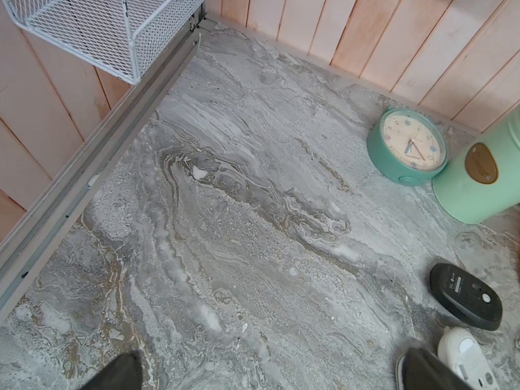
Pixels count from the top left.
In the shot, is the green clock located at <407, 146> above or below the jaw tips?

above

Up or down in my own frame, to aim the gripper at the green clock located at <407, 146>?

down

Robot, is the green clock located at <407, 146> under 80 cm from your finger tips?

yes

